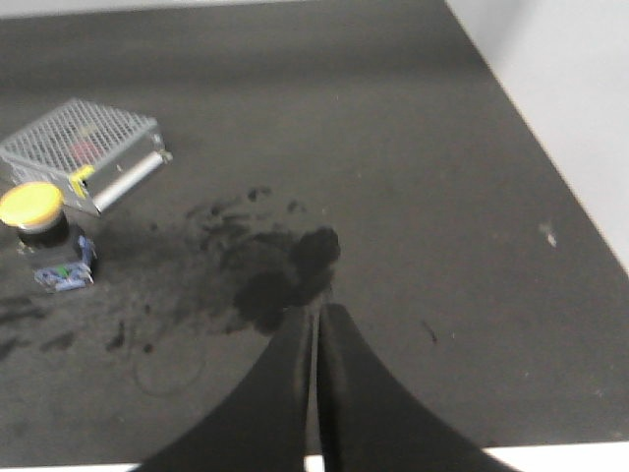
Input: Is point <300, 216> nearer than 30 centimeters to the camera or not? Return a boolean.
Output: false
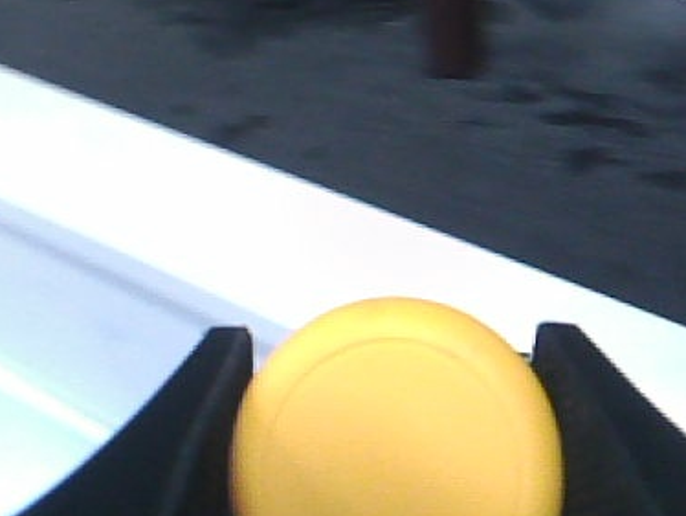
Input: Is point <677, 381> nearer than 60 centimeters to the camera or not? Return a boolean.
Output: true
